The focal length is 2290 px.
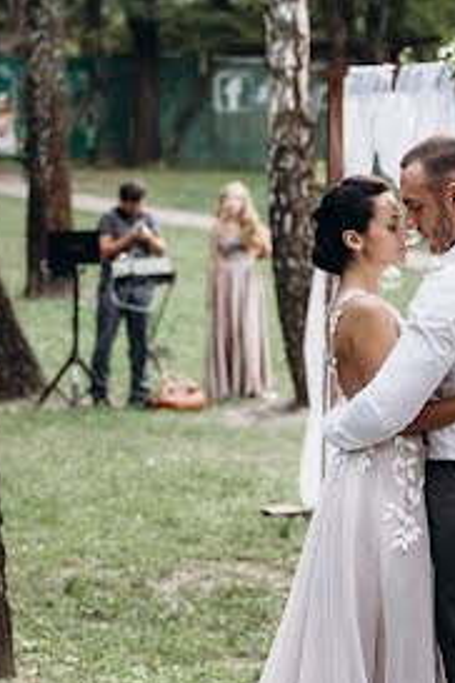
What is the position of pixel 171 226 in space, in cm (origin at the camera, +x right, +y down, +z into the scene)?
(-87, -177, 3523)

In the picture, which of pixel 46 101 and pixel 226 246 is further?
pixel 46 101

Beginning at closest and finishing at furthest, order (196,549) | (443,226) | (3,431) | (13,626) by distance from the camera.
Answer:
(443,226) → (13,626) → (196,549) → (3,431)

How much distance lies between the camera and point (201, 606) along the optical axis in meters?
11.0

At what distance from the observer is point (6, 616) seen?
9.31 meters

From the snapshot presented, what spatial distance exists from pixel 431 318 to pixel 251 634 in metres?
4.44

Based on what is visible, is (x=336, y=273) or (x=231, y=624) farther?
(x=231, y=624)

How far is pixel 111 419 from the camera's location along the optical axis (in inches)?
714

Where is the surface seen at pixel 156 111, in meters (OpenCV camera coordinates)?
(-1.44, -4.64, 46.15)

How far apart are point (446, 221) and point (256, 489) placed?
332 inches

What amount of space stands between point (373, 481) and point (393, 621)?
0.40 meters

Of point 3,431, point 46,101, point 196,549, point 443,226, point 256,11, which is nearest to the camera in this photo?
point 443,226

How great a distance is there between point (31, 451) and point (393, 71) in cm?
429

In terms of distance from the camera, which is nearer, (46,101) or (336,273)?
(336,273)

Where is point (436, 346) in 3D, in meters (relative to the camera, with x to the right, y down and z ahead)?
(0.57, 0.01, 6.21)

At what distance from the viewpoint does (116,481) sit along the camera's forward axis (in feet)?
48.9

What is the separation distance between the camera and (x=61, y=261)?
18.3 m

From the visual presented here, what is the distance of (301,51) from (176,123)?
98.2ft

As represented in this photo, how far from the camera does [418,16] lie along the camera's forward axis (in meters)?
47.0

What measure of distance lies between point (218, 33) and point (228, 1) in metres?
2.11

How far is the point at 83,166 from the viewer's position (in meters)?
46.5

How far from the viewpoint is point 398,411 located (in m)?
6.25

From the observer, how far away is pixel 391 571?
640cm
